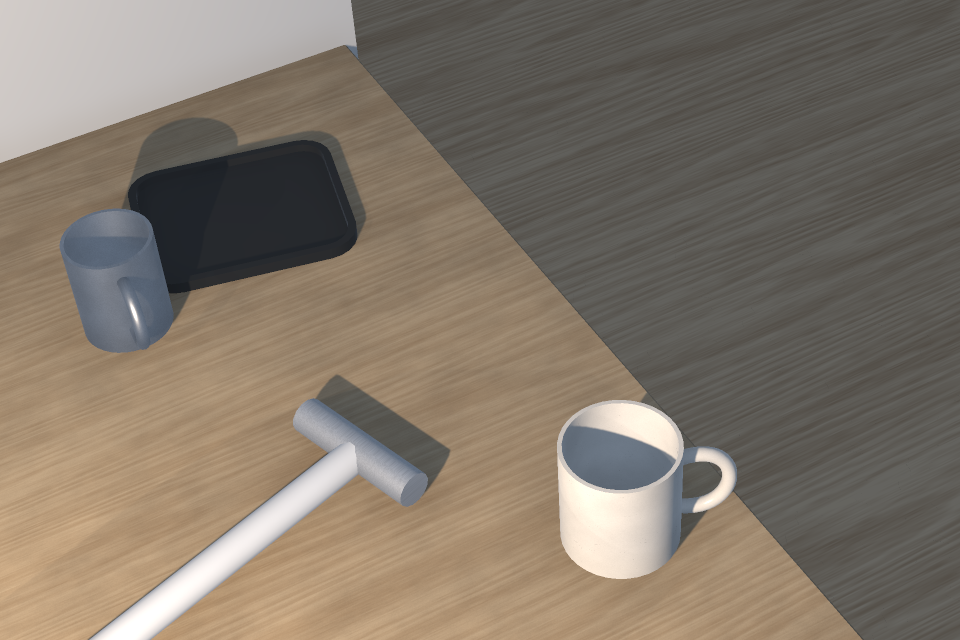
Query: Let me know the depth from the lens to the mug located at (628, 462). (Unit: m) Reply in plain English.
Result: Roughly 1.16 meters.
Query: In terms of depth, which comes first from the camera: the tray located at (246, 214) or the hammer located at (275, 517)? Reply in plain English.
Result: The hammer is the nearer one.
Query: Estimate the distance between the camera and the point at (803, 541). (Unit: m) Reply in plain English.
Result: It's 2.19 meters away.
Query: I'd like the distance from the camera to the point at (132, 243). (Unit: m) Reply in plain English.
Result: 1.32 meters from the camera.
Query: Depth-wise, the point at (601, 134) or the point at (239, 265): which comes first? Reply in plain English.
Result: The closer one is the point at (239, 265).
